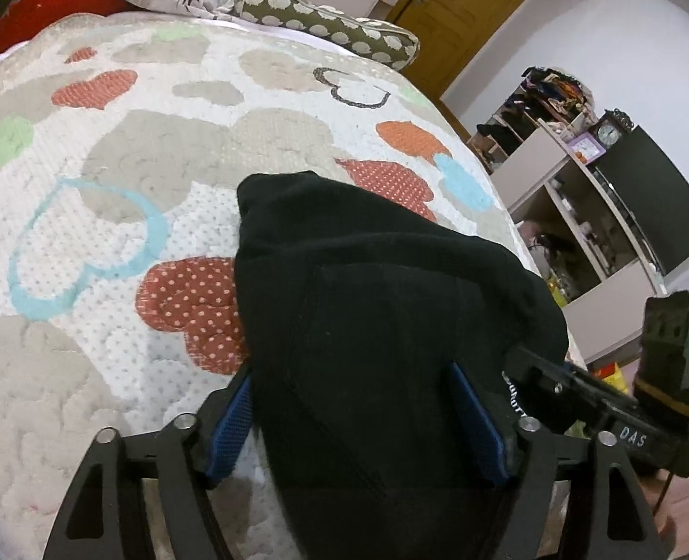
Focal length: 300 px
true distance the spot at <224, 285> to the spot at <573, 140> (centimeters): 207.0
closer one (the spot at <224, 285>, the spot at <573, 140>): spot at <224, 285>
which farther the spot at <223, 114> or the spot at <434, 53>: spot at <434, 53>
the spot at <584, 360> distance to camera (centimeters): 95.9
